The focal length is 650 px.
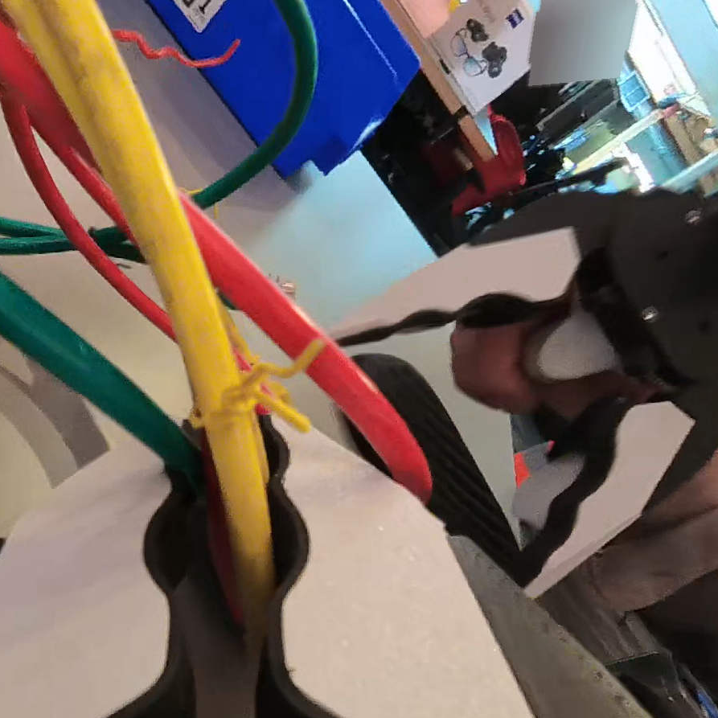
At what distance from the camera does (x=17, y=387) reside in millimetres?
195

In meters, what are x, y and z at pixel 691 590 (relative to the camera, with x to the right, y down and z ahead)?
(0.197, 0.150, 0.430)

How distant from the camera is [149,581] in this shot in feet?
0.253

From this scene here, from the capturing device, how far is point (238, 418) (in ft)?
0.298

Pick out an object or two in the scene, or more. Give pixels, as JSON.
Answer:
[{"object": "yellow cord", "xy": [126, 172]}, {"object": "thin yellow tie", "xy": [248, 397]}]

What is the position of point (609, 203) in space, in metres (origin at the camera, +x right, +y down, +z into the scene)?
(0.086, -0.052, 0.281)

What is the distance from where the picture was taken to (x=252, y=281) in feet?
0.307

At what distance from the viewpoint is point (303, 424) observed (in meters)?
0.113

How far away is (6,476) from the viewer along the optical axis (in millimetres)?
173

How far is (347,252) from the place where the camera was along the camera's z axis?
56.1cm

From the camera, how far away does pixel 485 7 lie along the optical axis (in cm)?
198.5
